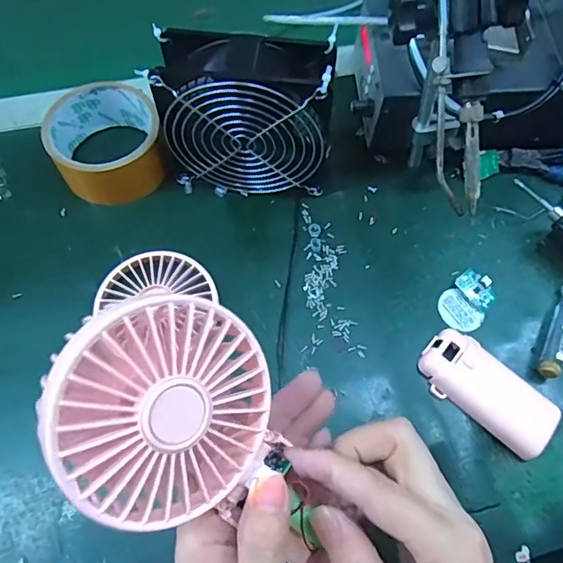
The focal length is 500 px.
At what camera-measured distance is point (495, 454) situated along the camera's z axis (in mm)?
335

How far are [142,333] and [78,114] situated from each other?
30.3 centimetres

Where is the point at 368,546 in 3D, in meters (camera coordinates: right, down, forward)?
(0.040, 0.121, 0.231)

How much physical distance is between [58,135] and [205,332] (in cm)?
28.0

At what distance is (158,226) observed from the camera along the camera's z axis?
402 mm

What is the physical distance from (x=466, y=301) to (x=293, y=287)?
12.9 centimetres

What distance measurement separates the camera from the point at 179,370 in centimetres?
19.2

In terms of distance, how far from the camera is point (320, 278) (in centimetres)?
38.7

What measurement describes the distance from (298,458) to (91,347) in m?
0.11

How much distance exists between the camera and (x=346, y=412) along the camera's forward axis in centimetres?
34.7

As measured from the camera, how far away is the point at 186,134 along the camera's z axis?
0.36m

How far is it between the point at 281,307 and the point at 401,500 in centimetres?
18.0

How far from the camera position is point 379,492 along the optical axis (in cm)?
22.6

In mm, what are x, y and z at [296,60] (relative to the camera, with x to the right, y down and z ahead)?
(10, -149, 341)

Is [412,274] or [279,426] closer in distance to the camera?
[279,426]

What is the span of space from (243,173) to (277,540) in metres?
0.26

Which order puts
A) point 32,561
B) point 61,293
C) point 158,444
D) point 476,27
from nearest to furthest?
point 158,444 → point 476,27 → point 32,561 → point 61,293

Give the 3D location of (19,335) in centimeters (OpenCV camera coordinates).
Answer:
(-18.9, 3.9, 36.4)

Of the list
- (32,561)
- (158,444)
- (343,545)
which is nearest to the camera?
(158,444)

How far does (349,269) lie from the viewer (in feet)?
1.28

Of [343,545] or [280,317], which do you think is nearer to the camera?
[343,545]

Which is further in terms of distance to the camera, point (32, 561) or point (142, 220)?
point (142, 220)

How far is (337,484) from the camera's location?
230 mm
